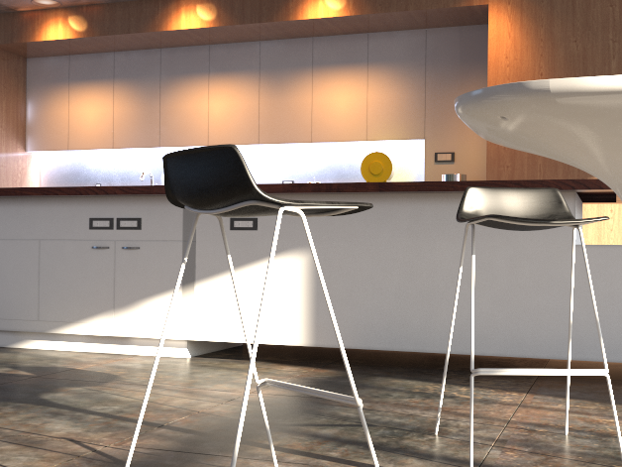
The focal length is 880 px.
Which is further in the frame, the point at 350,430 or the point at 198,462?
the point at 350,430

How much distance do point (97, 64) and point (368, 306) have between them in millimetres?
4730

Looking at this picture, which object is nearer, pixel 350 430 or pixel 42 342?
pixel 350 430

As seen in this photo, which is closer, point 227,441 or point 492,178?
point 227,441

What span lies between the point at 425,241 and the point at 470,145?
2785 millimetres

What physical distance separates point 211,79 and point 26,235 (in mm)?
3025

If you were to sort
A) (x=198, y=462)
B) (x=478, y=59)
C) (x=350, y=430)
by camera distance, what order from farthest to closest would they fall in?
(x=478, y=59) → (x=350, y=430) → (x=198, y=462)

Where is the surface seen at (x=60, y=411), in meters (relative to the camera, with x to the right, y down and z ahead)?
(-0.93, 0.66, 3.23)

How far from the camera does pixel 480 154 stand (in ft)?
23.0

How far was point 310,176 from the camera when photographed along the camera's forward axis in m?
7.72

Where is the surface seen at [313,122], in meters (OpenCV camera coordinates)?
(0.02, -0.94, 7.47)

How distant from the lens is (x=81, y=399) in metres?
3.51

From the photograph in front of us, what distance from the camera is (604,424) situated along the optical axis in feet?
10.3

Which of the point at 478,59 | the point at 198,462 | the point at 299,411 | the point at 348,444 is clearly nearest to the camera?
the point at 198,462

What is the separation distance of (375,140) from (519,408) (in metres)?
4.10

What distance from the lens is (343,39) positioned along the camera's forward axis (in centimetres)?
740

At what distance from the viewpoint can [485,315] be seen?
433cm

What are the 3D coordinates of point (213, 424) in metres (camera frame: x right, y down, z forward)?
(-0.34, 0.66, 3.03)

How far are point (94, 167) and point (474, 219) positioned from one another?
6.39 metres

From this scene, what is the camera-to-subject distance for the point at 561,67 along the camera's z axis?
20.6 feet

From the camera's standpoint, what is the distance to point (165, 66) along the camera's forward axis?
313 inches

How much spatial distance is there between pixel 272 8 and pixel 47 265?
2.99 meters

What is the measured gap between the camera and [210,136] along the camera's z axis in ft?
25.5
